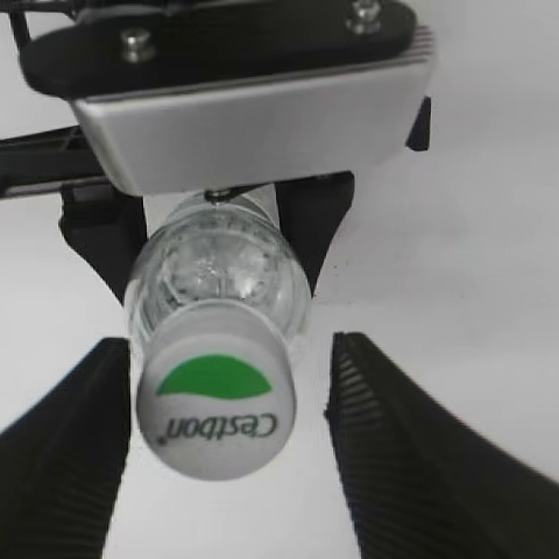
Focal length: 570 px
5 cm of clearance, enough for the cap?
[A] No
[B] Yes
B
